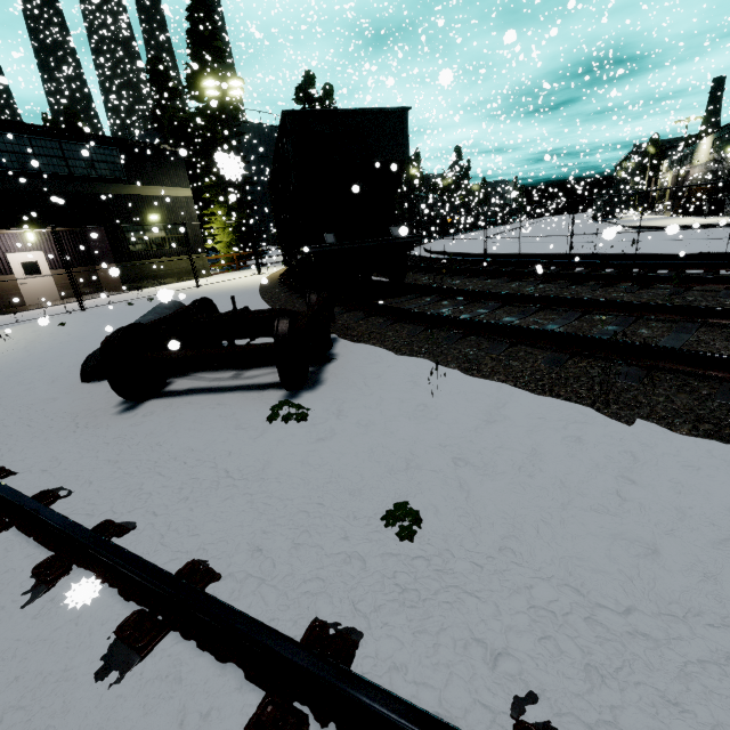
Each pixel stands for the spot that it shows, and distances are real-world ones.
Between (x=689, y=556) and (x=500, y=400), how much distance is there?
1.97 meters

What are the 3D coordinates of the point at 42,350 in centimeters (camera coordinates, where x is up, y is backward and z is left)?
(32, -827, 730)

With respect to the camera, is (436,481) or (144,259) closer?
(436,481)

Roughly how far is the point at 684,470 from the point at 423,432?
1872 millimetres

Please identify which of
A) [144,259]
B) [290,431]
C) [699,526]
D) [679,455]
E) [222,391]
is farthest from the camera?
[144,259]

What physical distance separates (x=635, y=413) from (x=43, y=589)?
443cm

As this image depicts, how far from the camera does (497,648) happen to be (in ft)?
4.95

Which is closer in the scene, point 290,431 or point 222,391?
point 290,431

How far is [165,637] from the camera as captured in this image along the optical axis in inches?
66.0

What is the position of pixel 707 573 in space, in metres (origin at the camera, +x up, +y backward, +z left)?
(-1.05, -1.83, -1.72)

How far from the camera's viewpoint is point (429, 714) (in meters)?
1.16

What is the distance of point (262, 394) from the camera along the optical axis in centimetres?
459

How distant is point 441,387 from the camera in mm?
4246

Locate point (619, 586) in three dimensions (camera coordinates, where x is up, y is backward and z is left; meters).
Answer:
(-1.10, -1.81, -1.27)

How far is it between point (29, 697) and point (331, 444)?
2.21 m

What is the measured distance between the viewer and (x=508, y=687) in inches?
54.4

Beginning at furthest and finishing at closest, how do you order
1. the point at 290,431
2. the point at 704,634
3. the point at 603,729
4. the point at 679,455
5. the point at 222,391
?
the point at 222,391 > the point at 290,431 > the point at 679,455 > the point at 704,634 > the point at 603,729

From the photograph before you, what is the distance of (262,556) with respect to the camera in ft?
6.72

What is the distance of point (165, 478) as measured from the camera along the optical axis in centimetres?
293

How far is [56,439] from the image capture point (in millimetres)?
3809

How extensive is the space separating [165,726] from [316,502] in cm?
135

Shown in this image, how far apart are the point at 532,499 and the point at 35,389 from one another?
23.2 feet

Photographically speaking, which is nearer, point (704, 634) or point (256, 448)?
point (704, 634)
